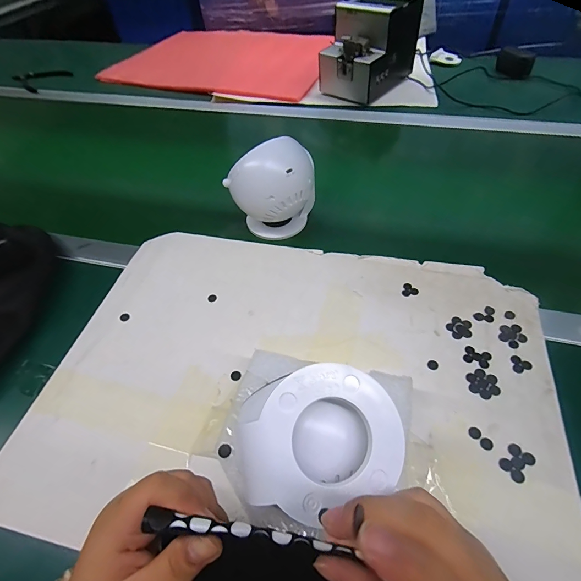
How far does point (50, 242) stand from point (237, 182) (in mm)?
293

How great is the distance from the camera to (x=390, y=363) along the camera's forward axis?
1.135ft

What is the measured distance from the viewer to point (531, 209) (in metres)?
1.10

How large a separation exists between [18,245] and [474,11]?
1.14m

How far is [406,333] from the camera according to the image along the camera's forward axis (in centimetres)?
36.8

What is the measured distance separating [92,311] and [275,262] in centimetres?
22.7

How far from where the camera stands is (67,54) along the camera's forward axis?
116.4 cm

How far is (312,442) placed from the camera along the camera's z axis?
0.21 meters

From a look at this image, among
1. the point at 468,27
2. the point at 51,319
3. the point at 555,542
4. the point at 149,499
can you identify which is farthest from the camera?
the point at 468,27

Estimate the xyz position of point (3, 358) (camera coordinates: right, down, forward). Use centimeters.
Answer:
(-30.1, 7.2, 37.0)

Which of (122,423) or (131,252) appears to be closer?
(122,423)

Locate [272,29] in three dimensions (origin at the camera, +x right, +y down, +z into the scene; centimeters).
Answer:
(-5.3, -76.6, 102.3)

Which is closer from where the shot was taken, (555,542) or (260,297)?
(555,542)

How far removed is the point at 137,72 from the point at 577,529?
117.8cm

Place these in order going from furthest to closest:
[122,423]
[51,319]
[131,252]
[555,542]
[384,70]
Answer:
[384,70] → [131,252] → [51,319] → [122,423] → [555,542]

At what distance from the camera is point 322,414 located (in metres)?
0.21

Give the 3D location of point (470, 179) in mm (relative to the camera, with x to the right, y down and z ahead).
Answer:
(631, -386, 1190)

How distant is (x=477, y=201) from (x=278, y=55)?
0.81m

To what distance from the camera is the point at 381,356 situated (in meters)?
0.35

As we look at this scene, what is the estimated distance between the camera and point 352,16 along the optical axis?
2.190 feet

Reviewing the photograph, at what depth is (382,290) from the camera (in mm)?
405

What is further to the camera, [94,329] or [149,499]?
[94,329]

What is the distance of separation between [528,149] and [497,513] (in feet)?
3.83
